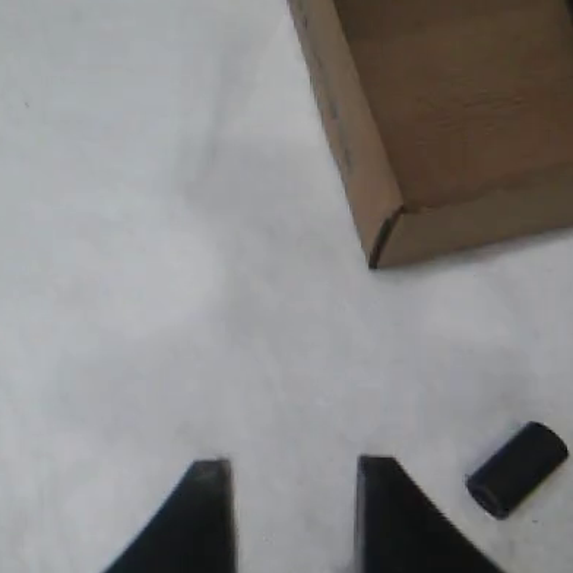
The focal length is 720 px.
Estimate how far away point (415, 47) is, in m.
0.330
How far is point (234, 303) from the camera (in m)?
0.283
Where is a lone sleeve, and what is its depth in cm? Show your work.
Location: (518, 471)
Opposite edges: (479, 505), (554, 434)
Apparent span = sqrt((554 - 479)**2 + (505 - 434)**2) = 103 px
True span ~ 3.7 cm
Depth = focal length * true span / apparent span = 720 * 3.7 / 103 = 25.9 cm
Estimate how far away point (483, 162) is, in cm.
31.1
